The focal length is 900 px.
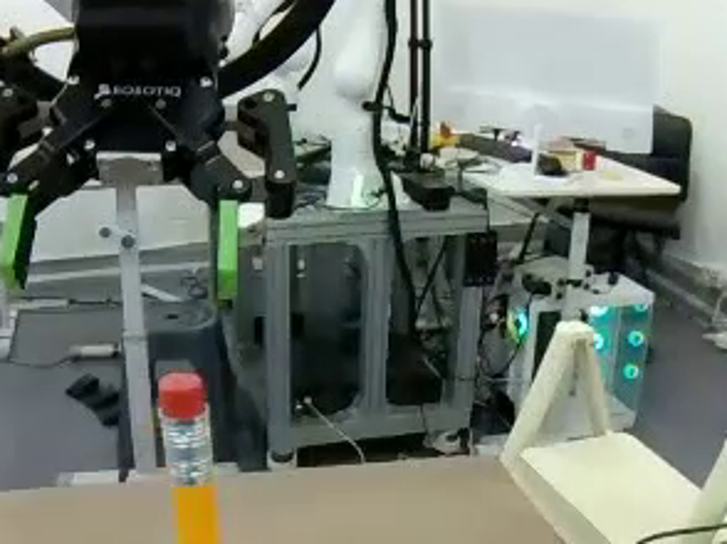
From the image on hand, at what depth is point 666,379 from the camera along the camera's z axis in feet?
10.691

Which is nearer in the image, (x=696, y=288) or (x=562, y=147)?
(x=562, y=147)

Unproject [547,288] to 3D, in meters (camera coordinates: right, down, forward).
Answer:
(0.549, 0.040, 2.634)

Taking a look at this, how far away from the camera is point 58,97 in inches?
16.39

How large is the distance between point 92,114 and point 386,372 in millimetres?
2253

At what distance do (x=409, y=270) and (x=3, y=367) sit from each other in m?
1.662

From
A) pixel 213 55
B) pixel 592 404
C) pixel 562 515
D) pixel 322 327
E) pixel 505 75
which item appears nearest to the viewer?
pixel 213 55

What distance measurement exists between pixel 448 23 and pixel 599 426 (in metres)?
1.553

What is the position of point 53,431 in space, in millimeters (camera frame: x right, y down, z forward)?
(-977, 498, 2682)

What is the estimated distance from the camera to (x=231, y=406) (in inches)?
99.07

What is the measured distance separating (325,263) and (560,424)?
5.213 ft

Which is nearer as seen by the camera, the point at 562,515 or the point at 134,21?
the point at 134,21

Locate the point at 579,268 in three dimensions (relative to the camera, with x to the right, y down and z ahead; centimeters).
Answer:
(64.5, -2.0, 262.6)

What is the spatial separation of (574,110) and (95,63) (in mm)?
2191

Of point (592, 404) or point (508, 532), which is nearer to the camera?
point (508, 532)

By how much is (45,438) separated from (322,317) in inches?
37.58

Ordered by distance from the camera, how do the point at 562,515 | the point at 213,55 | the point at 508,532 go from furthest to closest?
the point at 562,515, the point at 508,532, the point at 213,55

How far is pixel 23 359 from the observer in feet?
10.494

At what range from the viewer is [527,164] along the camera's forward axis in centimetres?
256.6

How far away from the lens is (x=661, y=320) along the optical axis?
3865 millimetres

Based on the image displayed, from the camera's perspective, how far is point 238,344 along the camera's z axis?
269.4cm

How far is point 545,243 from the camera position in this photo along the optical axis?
2847 mm

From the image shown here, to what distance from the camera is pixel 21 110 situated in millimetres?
404
